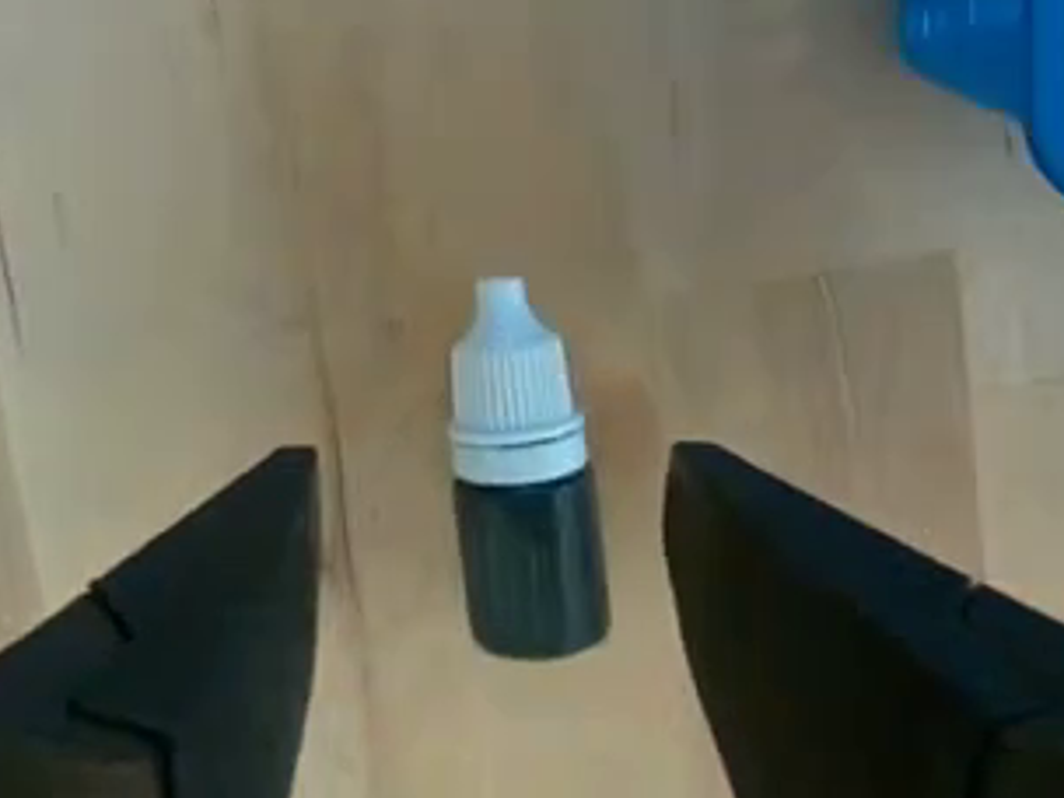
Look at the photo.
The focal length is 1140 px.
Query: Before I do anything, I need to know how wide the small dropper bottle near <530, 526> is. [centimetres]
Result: 1.7cm.
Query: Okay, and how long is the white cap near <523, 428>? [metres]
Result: 0.026m.
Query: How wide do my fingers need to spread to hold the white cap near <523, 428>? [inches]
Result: 0.6in.
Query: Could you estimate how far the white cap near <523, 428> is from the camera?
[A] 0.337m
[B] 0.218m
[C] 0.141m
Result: C
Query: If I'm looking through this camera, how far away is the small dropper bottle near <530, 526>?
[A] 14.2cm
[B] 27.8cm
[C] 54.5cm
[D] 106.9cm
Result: A
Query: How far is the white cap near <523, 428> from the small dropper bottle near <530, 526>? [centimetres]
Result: 1.2cm.
